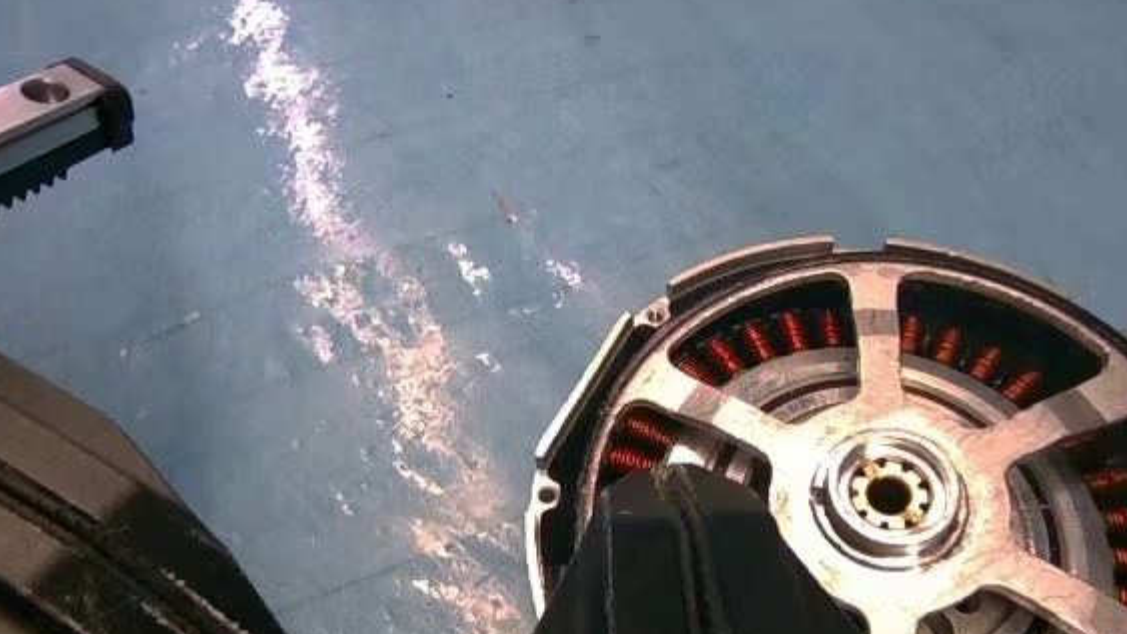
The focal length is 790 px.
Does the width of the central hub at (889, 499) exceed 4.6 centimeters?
no
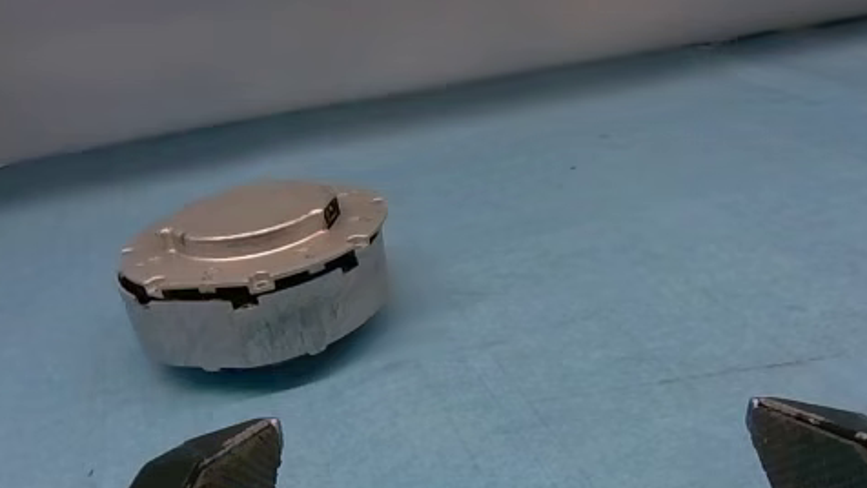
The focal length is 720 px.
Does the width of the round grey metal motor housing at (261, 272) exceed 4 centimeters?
yes
